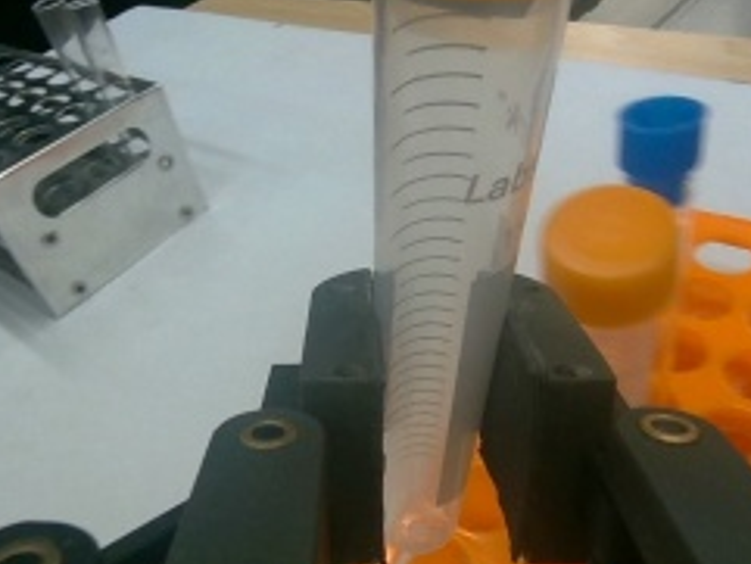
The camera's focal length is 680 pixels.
> Measure the width of the orange cap located at <612, 229> from the image.
Approximately 18 millimetres.
> At what distance from the camera does the orange cap located at <612, 229> appear?
About 100 millimetres.
